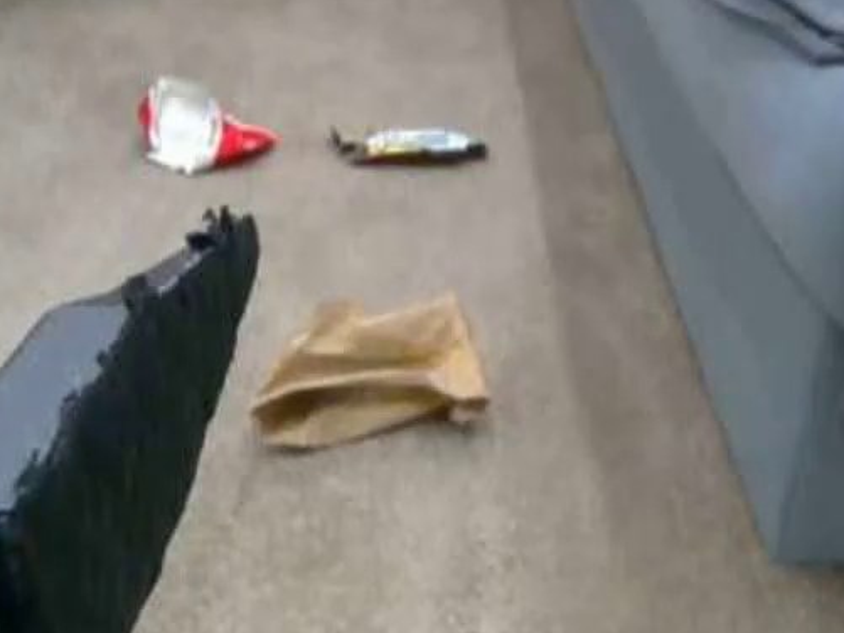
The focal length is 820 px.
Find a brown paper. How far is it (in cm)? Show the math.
Position in the image: (354, 377)
Edges: (263, 387), (473, 348)
Apparent size = √((473 − 263)² + (387 − 348)²) = 214 px
Actual size ≈ 17.1 cm
Depth = focal length × actual size / apparent size = 820 × 17.1 / 214 = 65.5 cm
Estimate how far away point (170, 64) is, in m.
1.22
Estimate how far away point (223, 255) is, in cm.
9.9
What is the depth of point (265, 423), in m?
0.65
